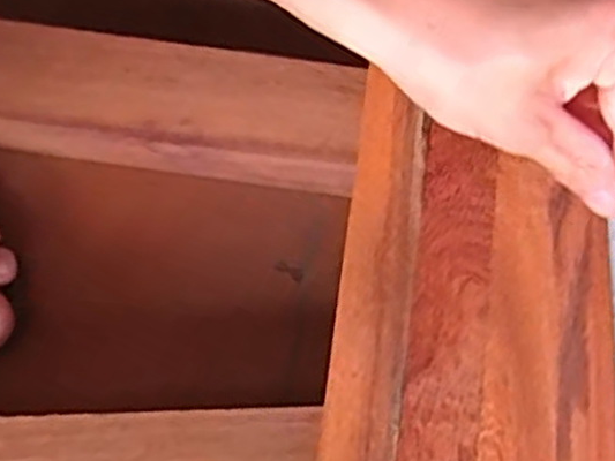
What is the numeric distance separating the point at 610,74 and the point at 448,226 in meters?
0.10

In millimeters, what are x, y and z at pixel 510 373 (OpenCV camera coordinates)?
(81, 57, 329)

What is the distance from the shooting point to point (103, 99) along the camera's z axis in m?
0.43

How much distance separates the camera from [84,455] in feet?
1.29

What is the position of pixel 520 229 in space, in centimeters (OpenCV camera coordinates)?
(9.0, 0.0, 34.3)

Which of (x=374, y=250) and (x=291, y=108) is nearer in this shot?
(x=374, y=250)

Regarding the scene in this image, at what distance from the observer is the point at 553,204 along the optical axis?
342 millimetres

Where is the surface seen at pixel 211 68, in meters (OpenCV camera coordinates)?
(-0.048, -0.084, 0.432)

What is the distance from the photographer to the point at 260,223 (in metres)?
0.47

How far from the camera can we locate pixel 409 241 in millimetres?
347

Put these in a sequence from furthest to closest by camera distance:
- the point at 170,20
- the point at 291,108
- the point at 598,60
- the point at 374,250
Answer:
the point at 170,20
the point at 291,108
the point at 374,250
the point at 598,60

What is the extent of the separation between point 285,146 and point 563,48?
0.18 meters

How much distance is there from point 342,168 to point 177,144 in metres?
0.08

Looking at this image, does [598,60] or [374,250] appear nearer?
[598,60]

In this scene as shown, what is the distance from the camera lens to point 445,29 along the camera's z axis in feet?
0.87

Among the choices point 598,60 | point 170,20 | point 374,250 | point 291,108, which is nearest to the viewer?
point 598,60

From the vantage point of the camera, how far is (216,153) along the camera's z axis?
43.3 centimetres

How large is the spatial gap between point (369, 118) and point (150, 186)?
164 mm

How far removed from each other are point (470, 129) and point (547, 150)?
0.03m

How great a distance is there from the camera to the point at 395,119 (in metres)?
0.36

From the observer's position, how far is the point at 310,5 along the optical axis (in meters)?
0.28

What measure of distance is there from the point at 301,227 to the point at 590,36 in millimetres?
231
